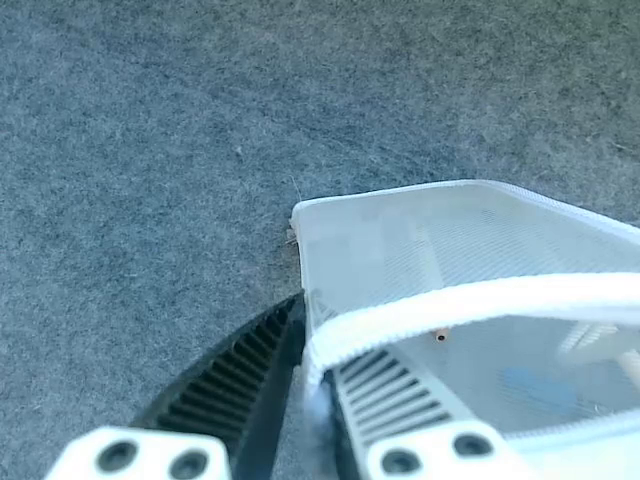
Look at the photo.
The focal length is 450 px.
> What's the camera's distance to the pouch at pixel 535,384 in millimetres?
221
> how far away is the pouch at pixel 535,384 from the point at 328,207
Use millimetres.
136
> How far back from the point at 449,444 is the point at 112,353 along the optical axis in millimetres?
167
